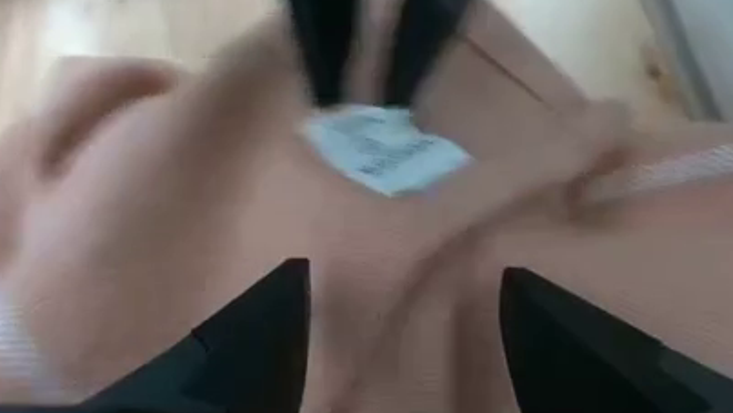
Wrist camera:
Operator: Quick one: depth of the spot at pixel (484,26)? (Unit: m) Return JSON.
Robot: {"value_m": 0.161}
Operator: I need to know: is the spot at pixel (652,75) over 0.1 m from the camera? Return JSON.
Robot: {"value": true}
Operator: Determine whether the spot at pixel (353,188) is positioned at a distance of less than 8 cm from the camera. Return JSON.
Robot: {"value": false}
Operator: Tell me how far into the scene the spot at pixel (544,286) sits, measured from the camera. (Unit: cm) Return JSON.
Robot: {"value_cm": 9.6}
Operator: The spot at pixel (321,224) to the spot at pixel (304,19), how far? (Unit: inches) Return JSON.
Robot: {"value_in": 1.8}
